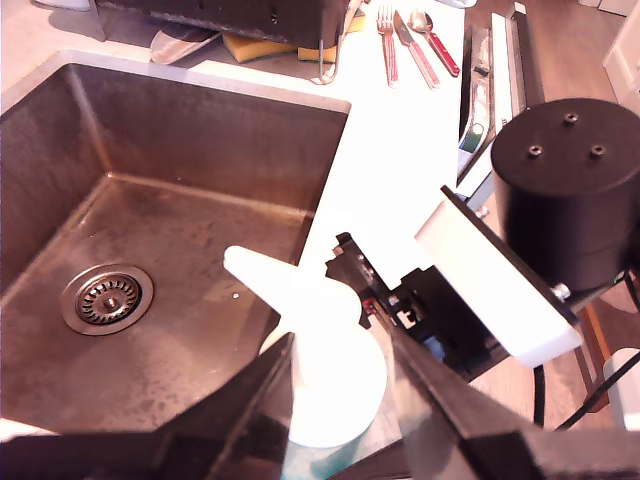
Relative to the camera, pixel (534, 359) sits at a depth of 174 millimeters.
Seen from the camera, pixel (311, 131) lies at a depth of 612 millimeters.
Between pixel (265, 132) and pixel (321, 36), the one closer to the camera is pixel (321, 36).
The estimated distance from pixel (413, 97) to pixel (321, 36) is 138 millimeters.
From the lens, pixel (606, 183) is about 181 millimeters away.
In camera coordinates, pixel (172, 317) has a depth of 594 millimeters.
